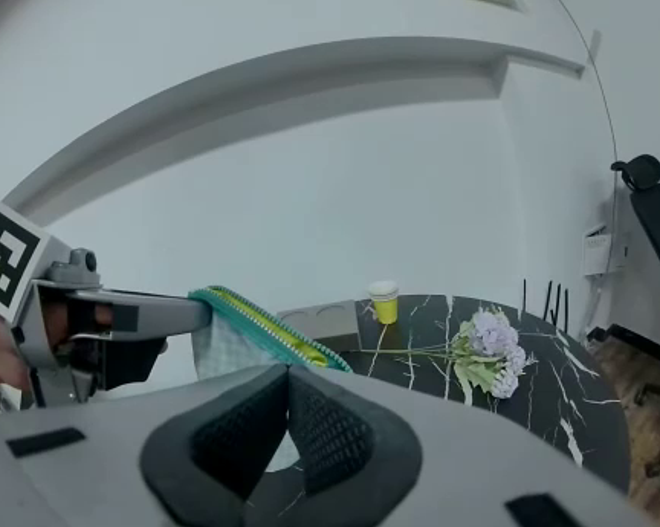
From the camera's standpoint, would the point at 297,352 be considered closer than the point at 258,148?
Yes

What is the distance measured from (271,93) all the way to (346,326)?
2.340ft

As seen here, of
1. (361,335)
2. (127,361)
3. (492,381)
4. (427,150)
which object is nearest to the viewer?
(127,361)

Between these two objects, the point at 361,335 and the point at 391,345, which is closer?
the point at 391,345

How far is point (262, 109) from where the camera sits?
1.995ft

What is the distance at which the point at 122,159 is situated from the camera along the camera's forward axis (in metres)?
0.547

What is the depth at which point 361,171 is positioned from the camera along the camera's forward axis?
27.56 inches

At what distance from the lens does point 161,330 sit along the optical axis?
13.7 cm

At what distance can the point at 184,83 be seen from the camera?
0.425 metres

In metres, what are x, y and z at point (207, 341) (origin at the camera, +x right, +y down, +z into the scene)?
(-0.101, 0.067, 0.171)

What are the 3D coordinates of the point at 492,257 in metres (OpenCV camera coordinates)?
(0.658, -0.021, 0.860)

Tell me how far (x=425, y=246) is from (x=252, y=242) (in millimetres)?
580

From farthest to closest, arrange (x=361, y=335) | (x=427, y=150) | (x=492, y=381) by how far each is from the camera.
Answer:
1. (x=427, y=150)
2. (x=361, y=335)
3. (x=492, y=381)

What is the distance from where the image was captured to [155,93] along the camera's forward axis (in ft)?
1.344

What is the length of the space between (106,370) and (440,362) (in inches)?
19.91

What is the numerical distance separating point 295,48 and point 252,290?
71.3 cm

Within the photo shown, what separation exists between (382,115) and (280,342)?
0.776m

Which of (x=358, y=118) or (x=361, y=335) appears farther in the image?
(x=358, y=118)

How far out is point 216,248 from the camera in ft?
2.176

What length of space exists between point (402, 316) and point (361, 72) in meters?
0.771

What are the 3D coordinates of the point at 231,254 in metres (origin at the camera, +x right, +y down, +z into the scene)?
(-0.306, -0.028, 0.675)

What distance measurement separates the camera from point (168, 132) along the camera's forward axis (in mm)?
564

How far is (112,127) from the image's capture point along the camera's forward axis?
1.427 ft
